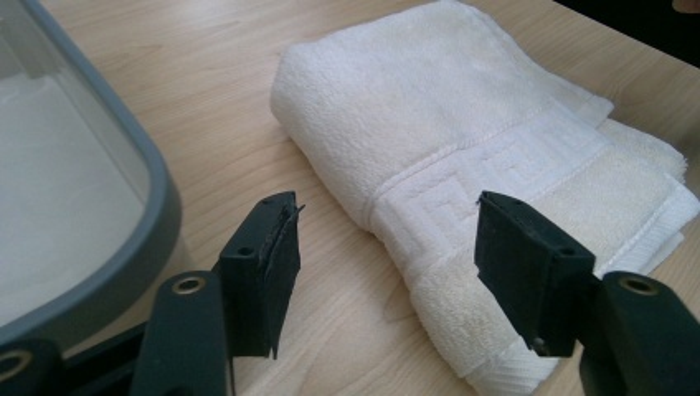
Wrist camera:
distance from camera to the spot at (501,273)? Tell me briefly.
The depth of the spot at (501,273) is 0.089 m.
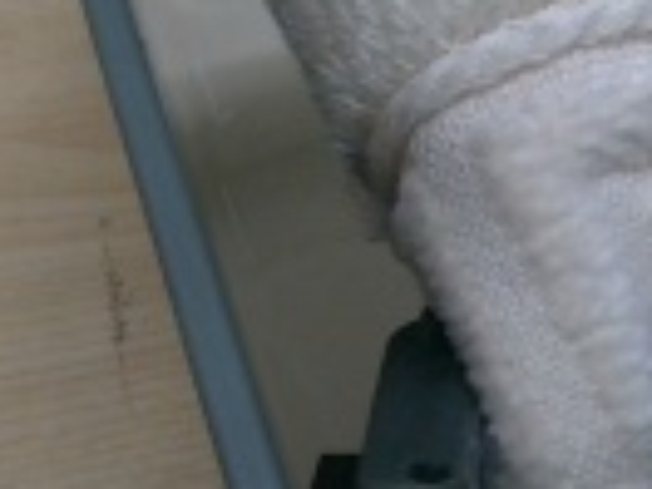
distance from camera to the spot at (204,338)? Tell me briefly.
The depth of the spot at (204,338) is 0.086 m.
